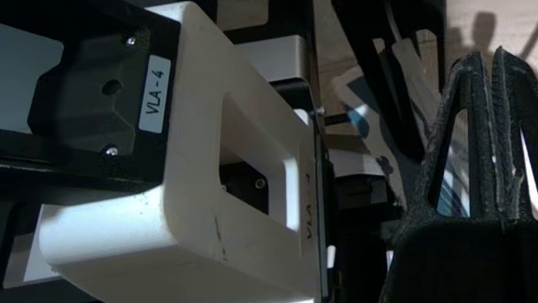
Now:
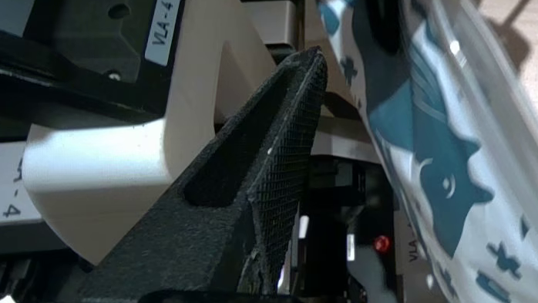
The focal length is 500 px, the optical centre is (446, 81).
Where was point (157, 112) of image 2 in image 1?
[155, 179]
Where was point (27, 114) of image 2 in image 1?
[34, 197]
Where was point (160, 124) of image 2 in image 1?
[159, 190]
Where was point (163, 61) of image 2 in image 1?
[158, 128]
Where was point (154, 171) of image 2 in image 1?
[158, 235]
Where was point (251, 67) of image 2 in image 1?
[257, 110]
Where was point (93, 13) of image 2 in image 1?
[89, 91]
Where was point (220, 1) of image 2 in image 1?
[215, 57]
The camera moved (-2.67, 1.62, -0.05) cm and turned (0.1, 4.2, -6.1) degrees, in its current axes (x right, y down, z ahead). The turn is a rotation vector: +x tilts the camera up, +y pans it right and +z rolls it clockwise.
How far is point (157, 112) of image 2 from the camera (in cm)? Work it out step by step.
Match in image 1: (155, 179)
Lens distortion: small
Corrected for the turn = (155, 179) rotated by (-0.1, -4.2, 6.1) degrees = (94, 150)
Shift in x = 94 − 157 = -63 px
Pixels from centre = 94 − 446 = -352 px
Depth = (focal length × move right − pixels from centre × move ahead) ÷ shift = (500 × (-2.67) − (-352) × (-0.05)) ÷ (-63) = (-1335 − 17.6) ÷ (-63) = -1352.6 ÷ (-63) = 21.5 cm
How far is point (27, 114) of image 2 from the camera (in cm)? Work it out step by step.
Match in image 1: (34, 197)
Lens distortion: too large to triangulate
Depth by eye ≈ 19.2 cm
